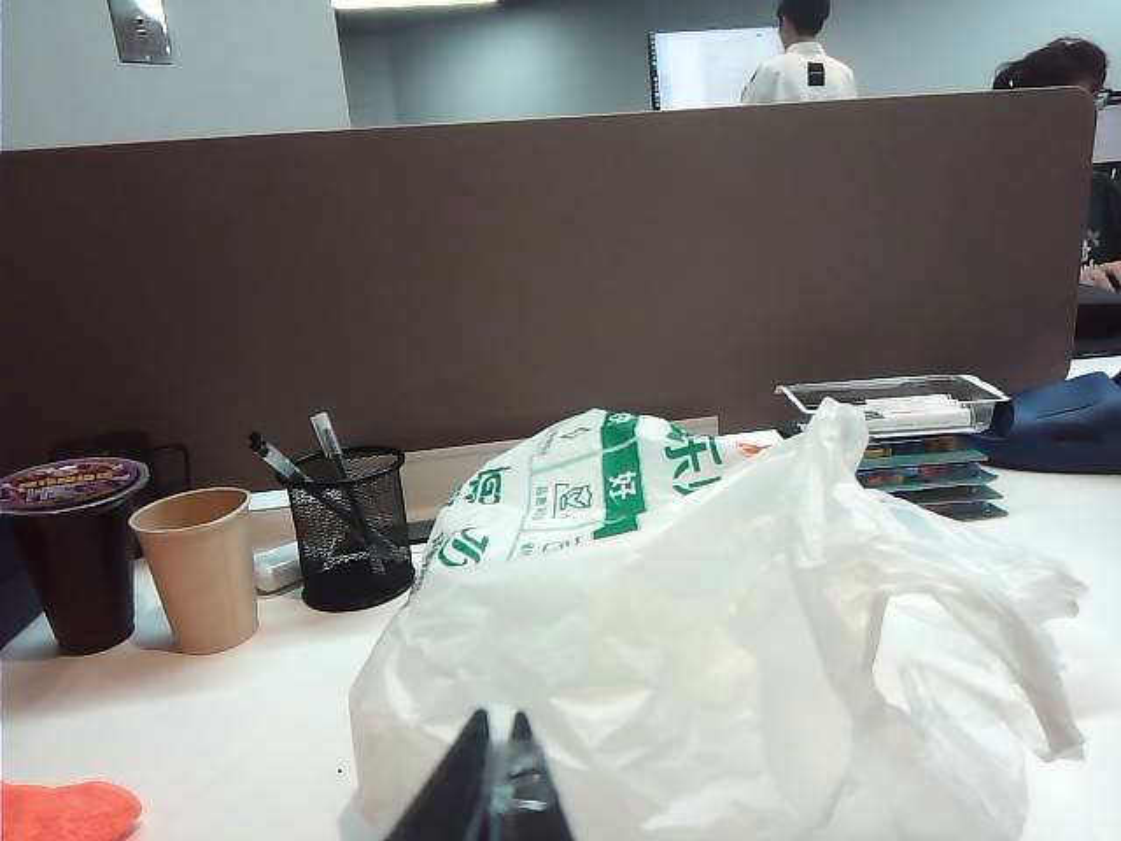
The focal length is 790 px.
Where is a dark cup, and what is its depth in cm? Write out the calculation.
Position in the image: (76, 552)
Edges: (76, 458), (76, 656)
Span in the image = 656 - 458 = 198 px
True span ≈ 13.3 cm
Depth = focal length * true span / span in the image = 790 * 13.3 / 198 = 53.1 cm
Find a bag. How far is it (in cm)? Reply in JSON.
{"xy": [719, 650], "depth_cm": 33.2}
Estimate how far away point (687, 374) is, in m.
0.800
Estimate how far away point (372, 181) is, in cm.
70.2
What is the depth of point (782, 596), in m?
0.319
